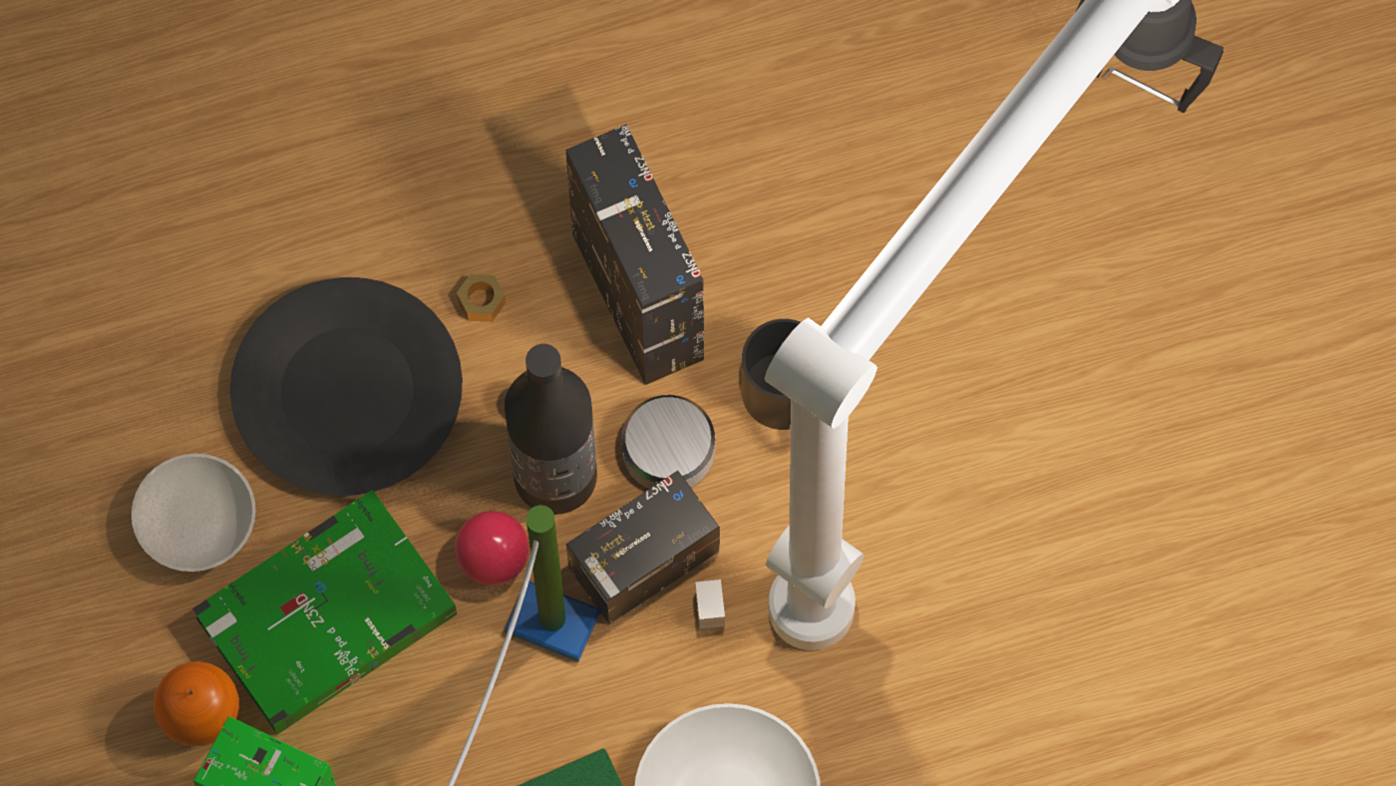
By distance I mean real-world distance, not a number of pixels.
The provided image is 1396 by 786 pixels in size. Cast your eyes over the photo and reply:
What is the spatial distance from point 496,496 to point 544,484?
9.9cm

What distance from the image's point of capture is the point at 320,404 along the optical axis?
4.060 metres

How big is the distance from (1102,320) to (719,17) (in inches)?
18.32

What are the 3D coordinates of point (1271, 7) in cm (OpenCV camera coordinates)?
(54.0, -36.3, 419.5)

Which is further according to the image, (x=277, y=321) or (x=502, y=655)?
(x=277, y=321)

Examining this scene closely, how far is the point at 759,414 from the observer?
158.86 inches

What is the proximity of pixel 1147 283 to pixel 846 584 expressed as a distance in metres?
0.455

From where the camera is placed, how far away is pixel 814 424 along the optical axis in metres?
3.437

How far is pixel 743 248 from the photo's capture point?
13.499 ft

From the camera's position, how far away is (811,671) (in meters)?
3.977

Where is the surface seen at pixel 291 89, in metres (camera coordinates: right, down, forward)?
(-0.380, -0.284, 4.171)

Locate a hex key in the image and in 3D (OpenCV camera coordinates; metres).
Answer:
(1139,84), at (0.378, -0.265, 3.819)

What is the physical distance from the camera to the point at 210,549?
13.167 ft

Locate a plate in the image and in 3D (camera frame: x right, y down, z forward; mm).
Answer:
(346, 386), at (-321, -6, 4066)

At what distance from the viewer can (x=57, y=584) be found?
4008mm

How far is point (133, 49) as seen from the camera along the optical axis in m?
4.185

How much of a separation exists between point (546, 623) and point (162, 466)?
1.248 feet
